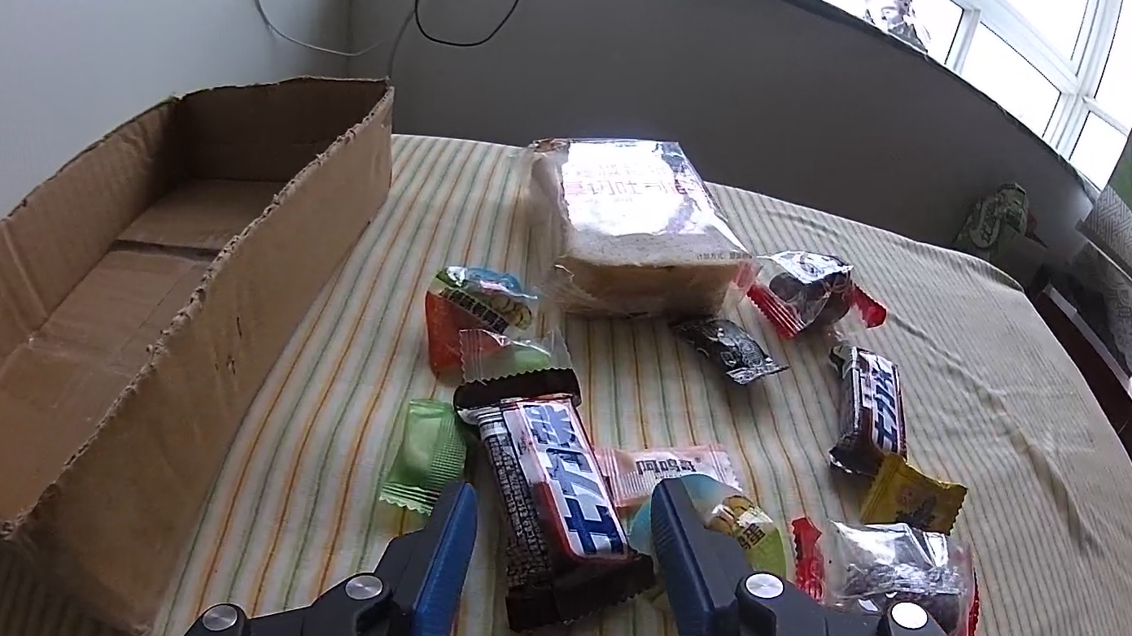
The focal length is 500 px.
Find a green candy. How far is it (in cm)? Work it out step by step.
Position in the image: (424, 461)
Edge pixels: (396, 447), (464, 468)
Size in the image = sqrt((464 - 396)**2 + (468 - 447)**2) = 71 px
Real size ~ 2.2 cm
Depth = focal length * real size / size in the image = 500 * 2.2 / 71 = 15.5 cm
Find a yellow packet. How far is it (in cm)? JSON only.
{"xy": [912, 498], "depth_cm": 14.7}
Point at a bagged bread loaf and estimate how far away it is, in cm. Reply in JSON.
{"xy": [640, 229], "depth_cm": 20.6}
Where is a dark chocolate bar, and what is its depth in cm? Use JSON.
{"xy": [554, 502], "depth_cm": 12.5}
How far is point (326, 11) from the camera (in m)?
0.47
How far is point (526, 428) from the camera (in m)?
0.14
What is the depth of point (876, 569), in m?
0.12
